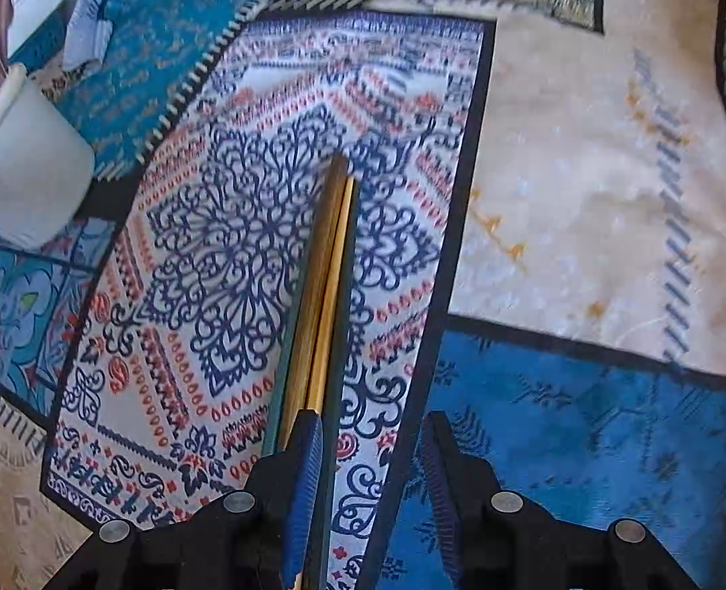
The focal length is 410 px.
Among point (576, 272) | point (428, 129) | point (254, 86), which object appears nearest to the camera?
point (576, 272)

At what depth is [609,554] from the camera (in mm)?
56

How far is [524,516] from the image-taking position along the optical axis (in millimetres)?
69

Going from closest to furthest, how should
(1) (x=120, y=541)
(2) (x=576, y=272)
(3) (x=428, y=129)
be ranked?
(1) (x=120, y=541), (2) (x=576, y=272), (3) (x=428, y=129)

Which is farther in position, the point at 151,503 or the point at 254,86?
the point at 254,86

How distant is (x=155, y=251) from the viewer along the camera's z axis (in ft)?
0.62

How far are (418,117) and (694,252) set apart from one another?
14.8 centimetres

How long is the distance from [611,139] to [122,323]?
0.845ft

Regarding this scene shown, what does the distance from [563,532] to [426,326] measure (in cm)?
9.7

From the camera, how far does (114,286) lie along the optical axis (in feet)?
0.61

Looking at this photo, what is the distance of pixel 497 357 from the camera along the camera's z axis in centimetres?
14.7

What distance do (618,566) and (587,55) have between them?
258 mm

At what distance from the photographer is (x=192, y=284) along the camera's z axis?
17.8 centimetres

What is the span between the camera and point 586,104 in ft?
0.59

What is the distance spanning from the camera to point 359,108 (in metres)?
0.20

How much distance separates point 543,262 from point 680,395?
8.2 centimetres

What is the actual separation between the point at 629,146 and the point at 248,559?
0.23 metres

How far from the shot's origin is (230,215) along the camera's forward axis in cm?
18.7

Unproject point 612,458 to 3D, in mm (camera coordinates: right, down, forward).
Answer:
(94, 60, 126)

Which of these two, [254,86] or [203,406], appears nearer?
[203,406]

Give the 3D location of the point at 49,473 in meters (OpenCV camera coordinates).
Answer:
(-0.167, 0.091, 0.156)

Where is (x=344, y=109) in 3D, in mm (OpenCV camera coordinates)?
(-10, -97, 200)
